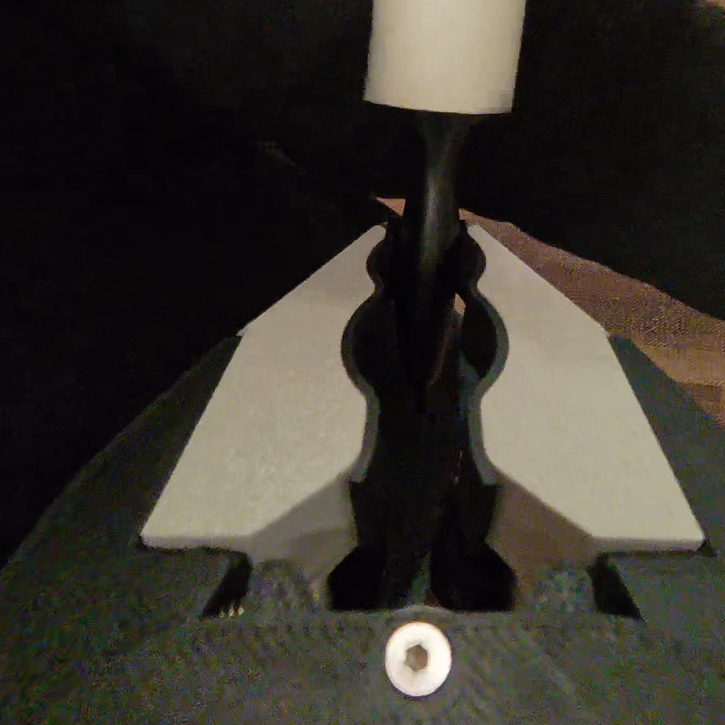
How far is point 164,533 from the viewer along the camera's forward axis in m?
0.070

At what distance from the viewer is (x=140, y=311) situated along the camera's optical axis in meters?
0.193

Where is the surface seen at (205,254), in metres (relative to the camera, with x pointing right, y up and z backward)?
(-0.057, 0.042, -0.207)

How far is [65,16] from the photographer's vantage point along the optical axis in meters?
0.150

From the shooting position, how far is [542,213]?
210 millimetres

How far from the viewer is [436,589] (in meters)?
0.281

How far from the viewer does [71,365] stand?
0.600ft

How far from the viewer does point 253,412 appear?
0.083 meters

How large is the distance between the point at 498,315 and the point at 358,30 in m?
0.099

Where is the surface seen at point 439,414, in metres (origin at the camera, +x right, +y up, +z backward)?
(0.039, -0.023, -0.274)

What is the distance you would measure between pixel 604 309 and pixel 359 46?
123.9 cm

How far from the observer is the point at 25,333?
17.6cm

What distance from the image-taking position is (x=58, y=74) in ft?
0.529

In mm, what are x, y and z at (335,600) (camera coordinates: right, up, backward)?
(-8, -89, -234)
